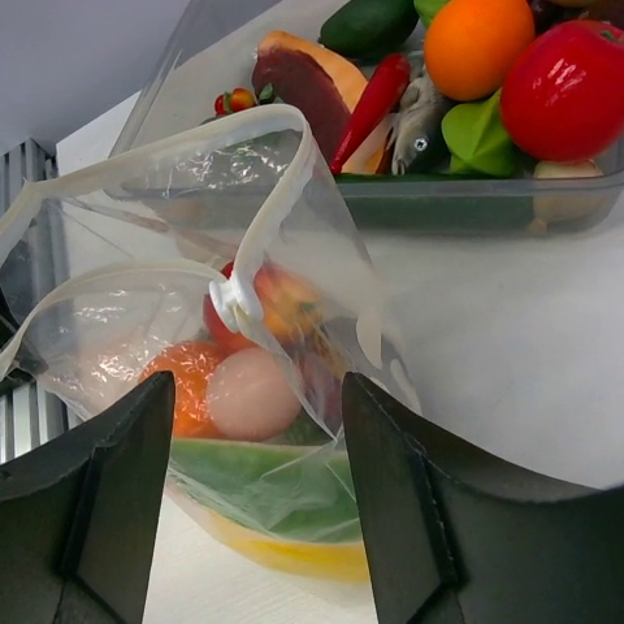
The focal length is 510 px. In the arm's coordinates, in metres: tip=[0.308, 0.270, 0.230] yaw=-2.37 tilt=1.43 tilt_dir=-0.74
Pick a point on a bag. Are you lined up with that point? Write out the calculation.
Bag: at (108, 252)
Going straight down, the gripper lands at: (384, 514)
Gap right in the picture ≈ -0.090 m
Gap up in the picture ≈ 0.096 m
Picture right, in the arm's axes = (cos(yaw), sin(yaw)) = (cos(-2.37), sin(-2.37)) = (-0.717, -0.697)
Picture up, in the arm's axes = (-sin(yaw), cos(yaw)) = (0.697, -0.717)
Move = gap right × picture right + gap up × picture up = -0.090 × (-0.717, -0.697) + 0.096 × (0.697, -0.717) = (0.131, -0.006) m
Target = tip + move = (0.308, 0.270) + (0.131, -0.006) = (0.439, 0.264) m
Length of the move = √(0.131² + (-0.006)²) = 0.131 m
Lined up (within 0.02 m)? 0.131 ≥ 0.02, so no
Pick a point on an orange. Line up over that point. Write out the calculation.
Orange: at (475, 38)
Going straight down, the gripper lands at: (384, 514)
Gap right in the picture ≈ 0.118 m
Gap up in the picture ≈ 0.284 m
Picture right, in the arm's axes = (cos(yaw), sin(yaw)) = (cos(-2.37), sin(-2.37)) = (-0.717, -0.697)
Picture up, in the arm's axes = (-sin(yaw), cos(yaw)) = (0.697, -0.717)
Move = gap right × picture right + gap up × picture up = 0.118 × (-0.717, -0.697) + 0.284 × (0.697, -0.717) = (0.113, -0.286) m
Target = tip + move = (0.308, 0.270) + (0.113, -0.286) = (0.421, -0.016) m
Length of the move = √(0.113² + (-0.286)²) = 0.308 m
Already lined up (within 0.02 m)? 0.308 ≥ 0.02, so no
